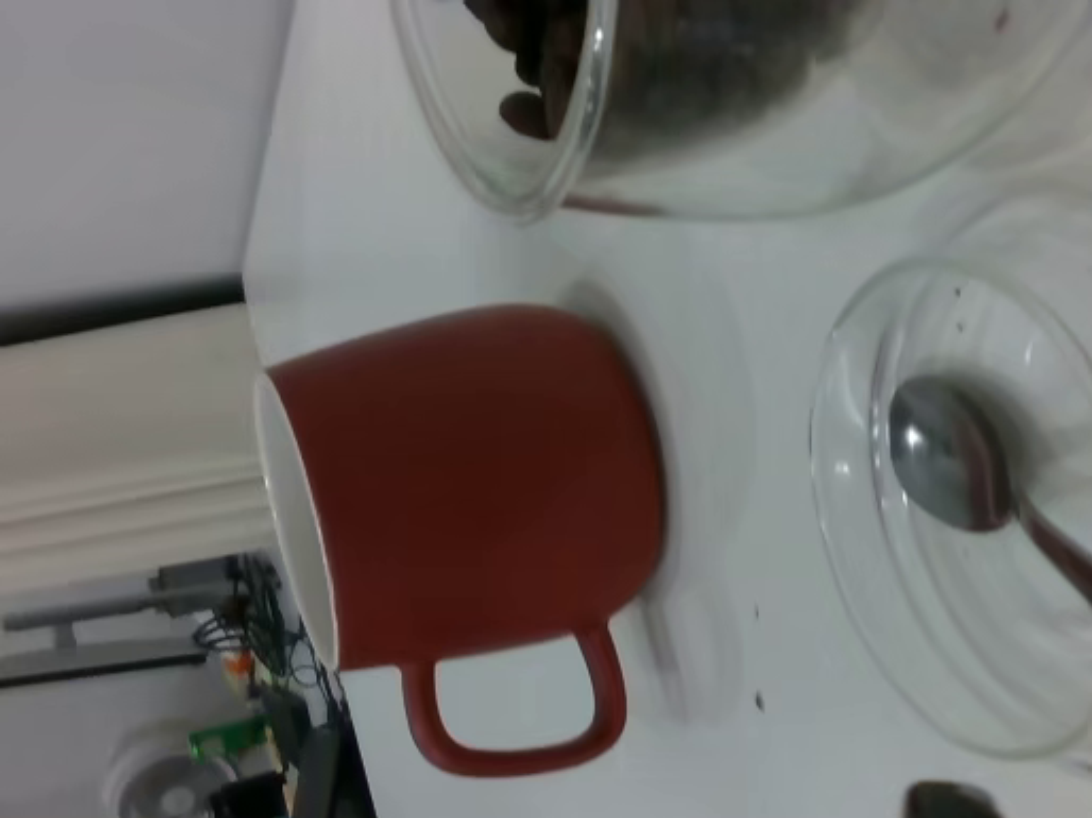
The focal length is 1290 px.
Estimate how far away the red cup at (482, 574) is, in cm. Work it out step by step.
Real span ≈ 12.1 cm
Endpoints: (433, 318), (521, 773)
Span in pixels = √((521 − 433)² + (773 − 318)²) = 463 px
Distance from the camera = focal length × real span / span in pixels = 1290 × 12.1 / 463 = 33.7 cm
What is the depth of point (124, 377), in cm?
92.7
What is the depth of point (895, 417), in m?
0.233
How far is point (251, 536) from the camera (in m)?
0.979
